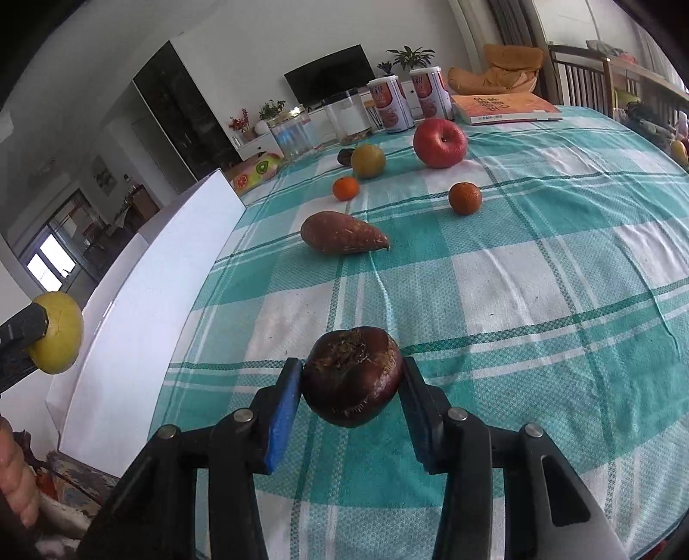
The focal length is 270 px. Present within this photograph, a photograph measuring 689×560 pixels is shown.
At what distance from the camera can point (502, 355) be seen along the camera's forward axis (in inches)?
5.31

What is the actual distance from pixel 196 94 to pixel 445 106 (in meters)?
3.225

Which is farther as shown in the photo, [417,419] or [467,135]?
[467,135]

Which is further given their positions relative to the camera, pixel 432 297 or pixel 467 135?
pixel 467 135

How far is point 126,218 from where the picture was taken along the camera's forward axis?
2.901m

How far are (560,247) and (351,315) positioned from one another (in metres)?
0.180

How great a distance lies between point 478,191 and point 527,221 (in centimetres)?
5.3

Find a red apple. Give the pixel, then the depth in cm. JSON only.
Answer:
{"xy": [439, 142], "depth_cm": 26.1}

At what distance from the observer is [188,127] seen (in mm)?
2328

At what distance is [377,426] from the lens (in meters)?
0.137

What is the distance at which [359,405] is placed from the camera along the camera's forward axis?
0.097 meters

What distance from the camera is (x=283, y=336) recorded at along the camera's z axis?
0.212 meters

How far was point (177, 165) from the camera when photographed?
11.174ft

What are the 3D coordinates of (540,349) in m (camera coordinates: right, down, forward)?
(0.114, 0.032, 0.125)

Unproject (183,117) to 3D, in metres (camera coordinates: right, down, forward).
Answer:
(-2.024, -2.190, 2.218)

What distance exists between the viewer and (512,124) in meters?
0.328

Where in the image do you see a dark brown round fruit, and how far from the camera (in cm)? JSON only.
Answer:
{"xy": [352, 375], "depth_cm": 10.1}

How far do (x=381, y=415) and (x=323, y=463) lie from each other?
45 millimetres

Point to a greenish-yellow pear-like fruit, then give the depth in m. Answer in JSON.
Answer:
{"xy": [367, 160], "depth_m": 0.320}

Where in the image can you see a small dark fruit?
[346,156]

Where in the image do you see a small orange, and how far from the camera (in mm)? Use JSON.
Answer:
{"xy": [464, 197], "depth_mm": 212}

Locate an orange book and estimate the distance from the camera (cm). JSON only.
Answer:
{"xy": [504, 108], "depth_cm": 33.8}
